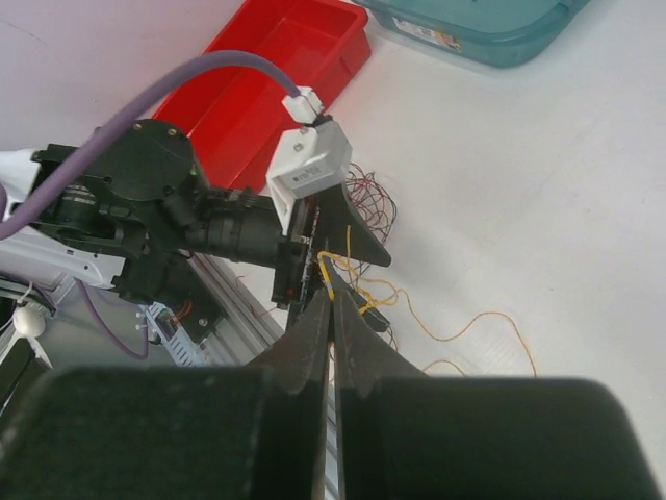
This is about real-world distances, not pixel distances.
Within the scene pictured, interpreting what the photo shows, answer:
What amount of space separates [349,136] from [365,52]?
0.487 ft

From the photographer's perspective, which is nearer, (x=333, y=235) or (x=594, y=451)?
(x=594, y=451)

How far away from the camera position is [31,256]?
0.47 metres

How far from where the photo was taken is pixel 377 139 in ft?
2.05

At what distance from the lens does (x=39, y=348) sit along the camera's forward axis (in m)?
0.79

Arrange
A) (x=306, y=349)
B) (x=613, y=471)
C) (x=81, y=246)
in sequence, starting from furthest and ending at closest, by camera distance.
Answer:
(x=81, y=246) > (x=306, y=349) > (x=613, y=471)

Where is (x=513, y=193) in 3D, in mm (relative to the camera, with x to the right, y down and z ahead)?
(227, -73, 511)

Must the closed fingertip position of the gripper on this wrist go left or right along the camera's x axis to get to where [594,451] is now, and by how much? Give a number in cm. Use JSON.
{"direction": "right", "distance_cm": 2.1}

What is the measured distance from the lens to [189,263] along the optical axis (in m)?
0.69

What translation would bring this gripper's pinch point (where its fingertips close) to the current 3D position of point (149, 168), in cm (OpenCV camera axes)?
(-11.2, -6.8, 9.9)

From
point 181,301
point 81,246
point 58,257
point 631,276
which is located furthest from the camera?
point 181,301

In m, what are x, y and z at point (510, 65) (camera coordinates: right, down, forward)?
(0.245, -0.257, 0.558)

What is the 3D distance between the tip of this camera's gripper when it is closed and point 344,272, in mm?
423

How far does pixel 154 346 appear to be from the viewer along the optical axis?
0.68 meters

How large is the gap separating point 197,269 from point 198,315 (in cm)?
8.9

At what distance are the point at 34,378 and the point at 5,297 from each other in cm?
16.7

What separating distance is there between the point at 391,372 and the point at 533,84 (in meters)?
0.59

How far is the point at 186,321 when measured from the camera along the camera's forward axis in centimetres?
63.9

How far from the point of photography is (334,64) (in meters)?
0.63

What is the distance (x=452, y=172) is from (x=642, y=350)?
299mm

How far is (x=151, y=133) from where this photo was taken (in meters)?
0.25

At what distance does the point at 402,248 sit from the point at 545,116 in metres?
0.25

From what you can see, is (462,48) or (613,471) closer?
(613,471)

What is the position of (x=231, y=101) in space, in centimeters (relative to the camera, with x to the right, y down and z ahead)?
(-20.2, -29.4, 79.9)

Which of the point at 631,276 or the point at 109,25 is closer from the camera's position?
the point at 631,276

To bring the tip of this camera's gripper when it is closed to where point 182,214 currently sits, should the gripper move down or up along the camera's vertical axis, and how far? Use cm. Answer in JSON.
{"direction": "up", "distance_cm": 4.3}

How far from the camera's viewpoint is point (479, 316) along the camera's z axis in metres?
0.48
